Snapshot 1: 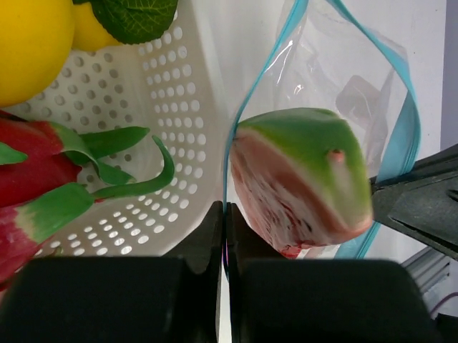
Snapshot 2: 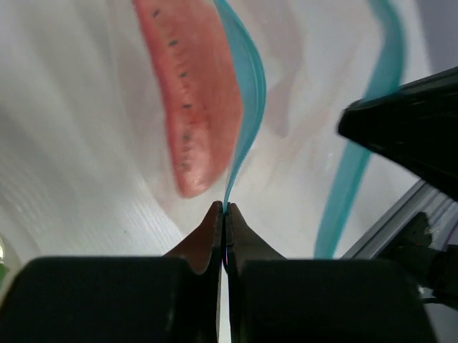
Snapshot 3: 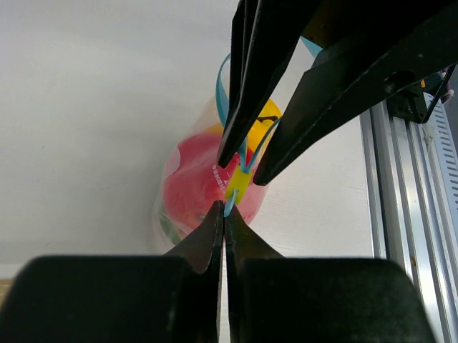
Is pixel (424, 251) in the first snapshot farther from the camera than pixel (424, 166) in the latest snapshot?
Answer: Yes
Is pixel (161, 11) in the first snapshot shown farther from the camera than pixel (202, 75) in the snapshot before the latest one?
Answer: No
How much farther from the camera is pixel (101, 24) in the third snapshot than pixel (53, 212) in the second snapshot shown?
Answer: 13.9 centimetres
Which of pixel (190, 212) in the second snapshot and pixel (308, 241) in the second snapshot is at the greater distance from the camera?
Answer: Pixel (308, 241) in the second snapshot
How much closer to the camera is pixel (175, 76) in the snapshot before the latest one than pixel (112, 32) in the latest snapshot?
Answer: 11.1 centimetres
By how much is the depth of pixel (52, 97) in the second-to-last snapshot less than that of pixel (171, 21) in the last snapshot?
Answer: 17.9 centimetres
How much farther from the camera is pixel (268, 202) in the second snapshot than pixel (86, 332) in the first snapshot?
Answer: 30.9 centimetres
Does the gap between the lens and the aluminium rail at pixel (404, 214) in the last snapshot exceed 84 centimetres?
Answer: No
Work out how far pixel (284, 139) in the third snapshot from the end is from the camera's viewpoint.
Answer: Roughly 9.4 centimetres
